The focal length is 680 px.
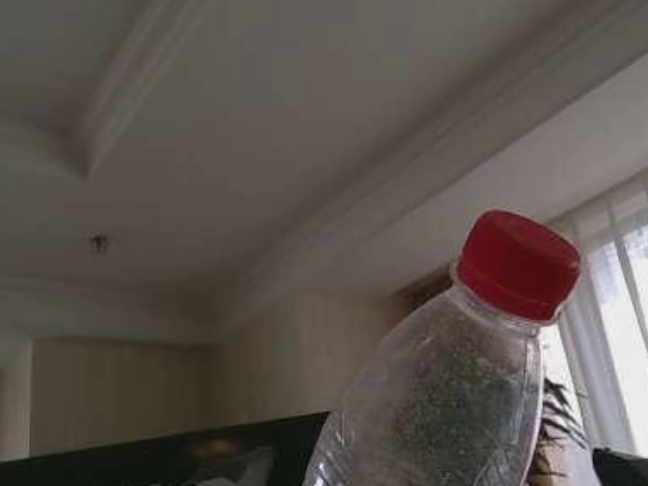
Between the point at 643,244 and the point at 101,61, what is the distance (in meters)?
2.08

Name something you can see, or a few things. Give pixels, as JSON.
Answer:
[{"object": "bottle", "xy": [436, 414]}]

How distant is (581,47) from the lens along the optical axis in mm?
1993

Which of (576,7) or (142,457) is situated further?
(142,457)

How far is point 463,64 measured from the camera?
2.19m

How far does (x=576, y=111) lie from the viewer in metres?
2.05

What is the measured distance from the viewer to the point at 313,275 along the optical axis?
117.09 inches

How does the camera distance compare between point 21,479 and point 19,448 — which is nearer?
point 21,479

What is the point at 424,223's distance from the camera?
264.5cm

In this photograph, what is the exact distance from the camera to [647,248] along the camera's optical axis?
260.8 centimetres

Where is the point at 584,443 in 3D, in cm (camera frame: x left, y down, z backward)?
(-106.6, 81.9, -260.6)

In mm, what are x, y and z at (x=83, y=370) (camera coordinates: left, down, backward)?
(1120, 607, -3273)

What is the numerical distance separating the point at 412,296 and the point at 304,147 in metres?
1.23

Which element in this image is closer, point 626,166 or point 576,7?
point 576,7

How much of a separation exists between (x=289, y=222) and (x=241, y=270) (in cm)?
52.1

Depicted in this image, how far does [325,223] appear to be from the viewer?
9.585 feet

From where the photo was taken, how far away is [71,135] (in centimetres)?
246.7

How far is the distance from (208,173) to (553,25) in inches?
51.30
